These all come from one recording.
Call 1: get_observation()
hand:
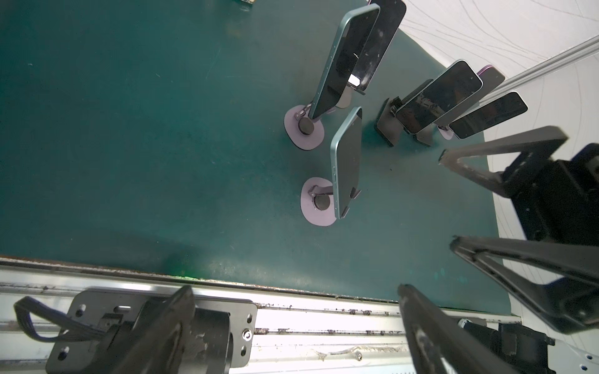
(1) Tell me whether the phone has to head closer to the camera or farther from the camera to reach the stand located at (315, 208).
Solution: farther
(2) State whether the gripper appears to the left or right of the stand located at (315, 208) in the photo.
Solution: left
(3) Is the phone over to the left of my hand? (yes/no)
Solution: no
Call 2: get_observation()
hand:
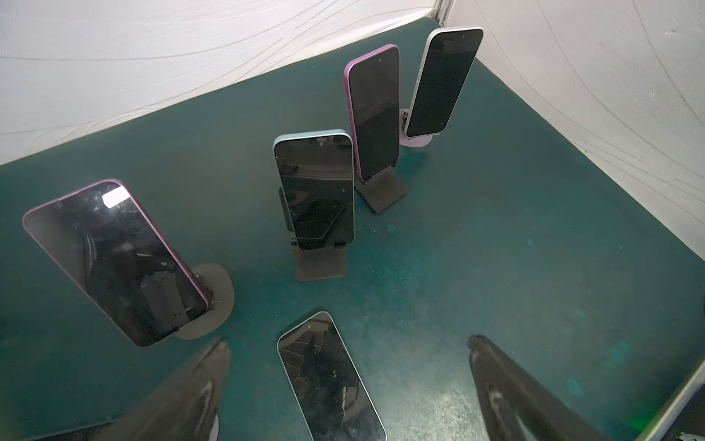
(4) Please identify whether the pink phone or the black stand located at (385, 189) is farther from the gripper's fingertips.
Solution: the black stand
